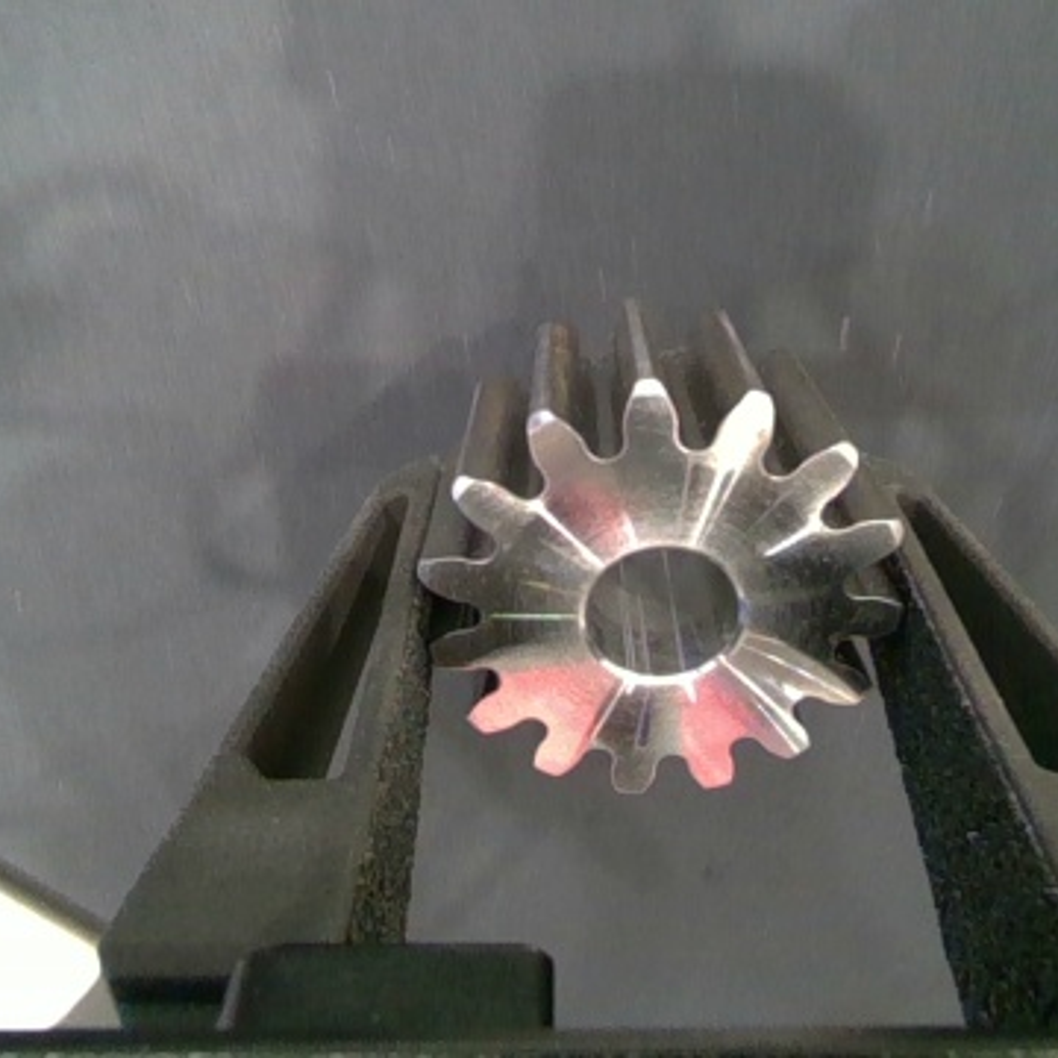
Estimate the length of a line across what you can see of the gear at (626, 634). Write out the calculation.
Actual span ≈ 4.6 cm
Edge pixels: (541, 767), (772, 409)
Span in pixels = √((772 - 541)² + (767 - 409)²) = 426 px
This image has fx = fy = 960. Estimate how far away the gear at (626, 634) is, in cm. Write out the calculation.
Depth = focal length · actual span / span in pixels = 960 · 4.6 / 426 = 10.4 cm
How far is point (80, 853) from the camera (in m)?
0.215
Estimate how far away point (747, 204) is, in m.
0.145
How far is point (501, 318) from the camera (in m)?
0.155
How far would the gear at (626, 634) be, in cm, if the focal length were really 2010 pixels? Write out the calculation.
Depth = focal length · actual span / span in pixels = 2010 · 4.6 / 426 = 21.7 cm
